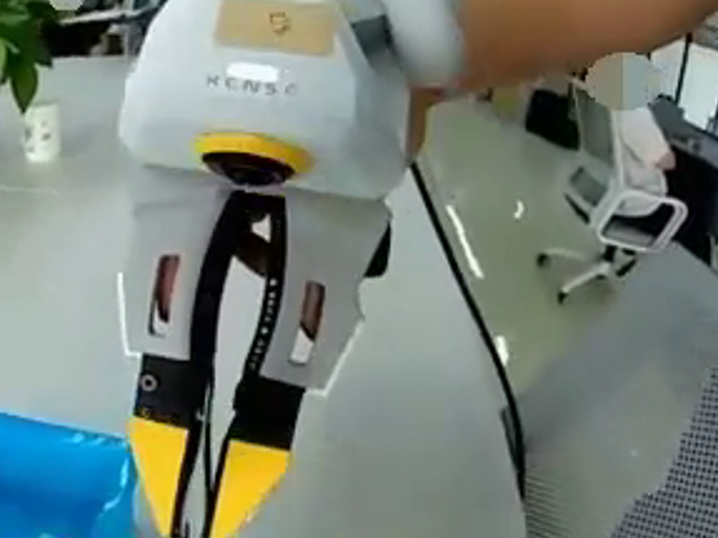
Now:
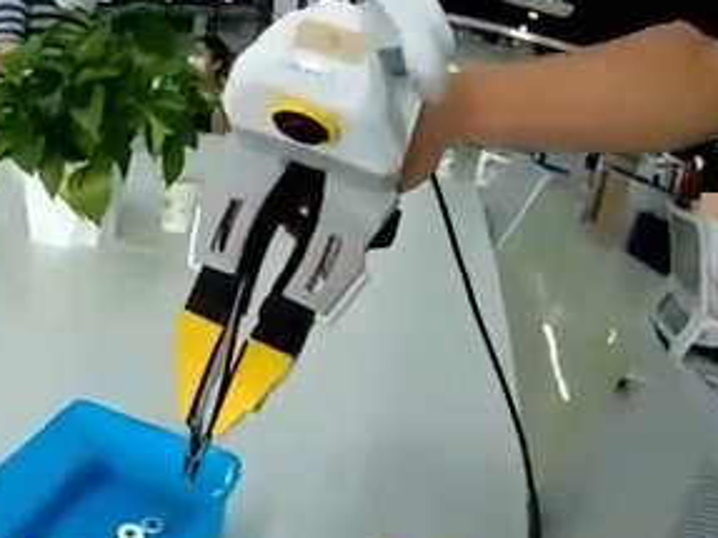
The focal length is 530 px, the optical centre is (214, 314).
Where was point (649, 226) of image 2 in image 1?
[546, 102]
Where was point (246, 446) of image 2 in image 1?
hidden
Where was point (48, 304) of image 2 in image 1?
out of view
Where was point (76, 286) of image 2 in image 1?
out of view
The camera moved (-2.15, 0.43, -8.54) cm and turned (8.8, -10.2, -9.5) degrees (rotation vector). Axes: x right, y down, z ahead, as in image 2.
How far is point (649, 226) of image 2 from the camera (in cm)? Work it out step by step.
Match in image 1: (546, 102)
Lens distortion: too large to triangulate
Depth: about 354.3 cm
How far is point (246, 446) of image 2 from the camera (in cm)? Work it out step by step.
Match in image 1: hidden, so can't triangulate
Depth: about 39.5 cm
